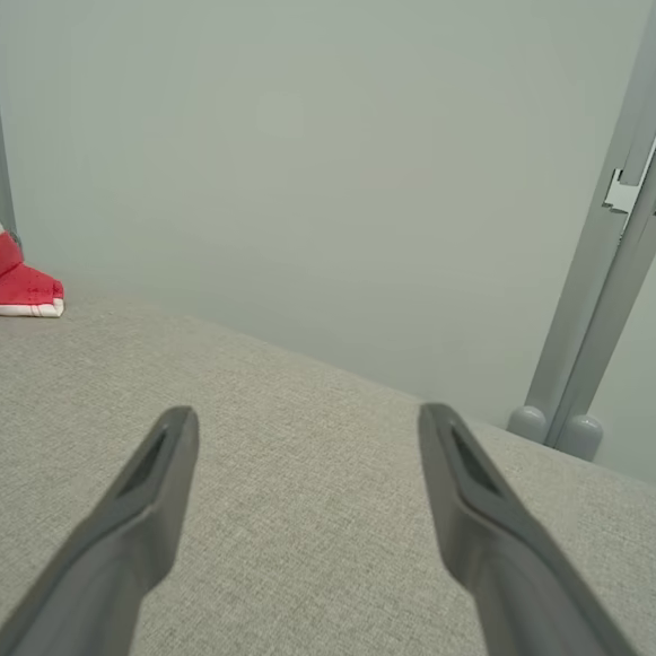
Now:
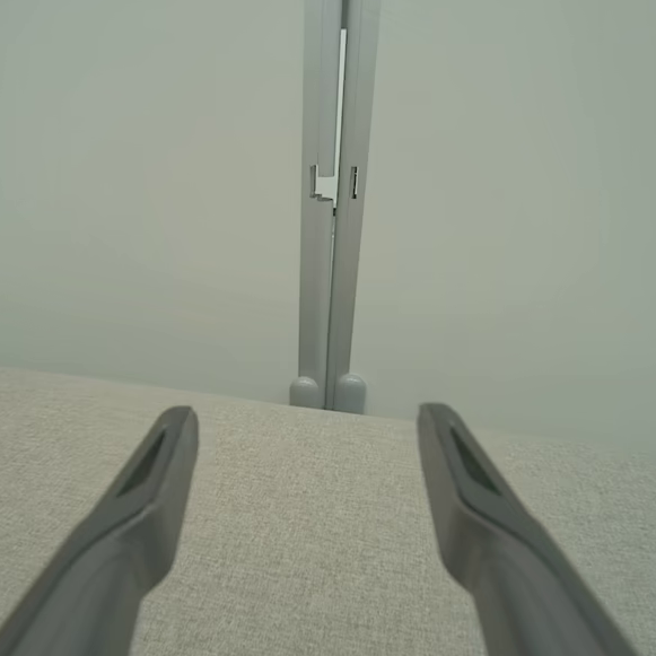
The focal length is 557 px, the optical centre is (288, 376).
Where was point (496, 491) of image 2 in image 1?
on the gripper
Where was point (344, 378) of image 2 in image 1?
[579, 419]
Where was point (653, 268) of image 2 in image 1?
out of view
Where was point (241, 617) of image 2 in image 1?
out of view
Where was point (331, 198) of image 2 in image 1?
[625, 210]
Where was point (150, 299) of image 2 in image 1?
[378, 288]
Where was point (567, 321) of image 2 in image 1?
out of view
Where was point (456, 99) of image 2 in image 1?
out of view
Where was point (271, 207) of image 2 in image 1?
[547, 211]
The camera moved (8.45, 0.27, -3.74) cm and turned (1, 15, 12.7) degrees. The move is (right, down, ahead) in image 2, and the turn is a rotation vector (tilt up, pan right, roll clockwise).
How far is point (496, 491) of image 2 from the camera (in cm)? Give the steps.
Same point in image 1: it moves with the camera, so can't triangulate
Depth: about 8.3 cm
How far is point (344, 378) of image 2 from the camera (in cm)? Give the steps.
Same point in image 1: (579, 419)
Lens distortion: small
Corrected for the turn = (579, 419) rotated by (-1, -15, -12.7) degrees = (416, 380)
Parallax in x = 416 - 344 = 72 px
Pixels from centre = 416 - 288 = 128 px
Depth = (focal length * move right - pixels from centre * move ahead) / parallax = (557 * 8.45 - 128 * (-3.74)) / 72 = (4706.65 - (-478.72)) / 72 = 5185.37 / 72 = 72.0 cm
